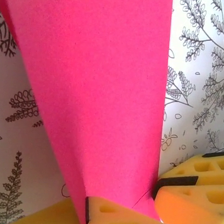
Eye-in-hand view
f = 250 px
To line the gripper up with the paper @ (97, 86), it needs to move 5 millimeters to the right.
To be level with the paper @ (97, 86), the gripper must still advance 21 millimeters.
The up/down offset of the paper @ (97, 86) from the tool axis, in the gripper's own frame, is 42 millimeters up.
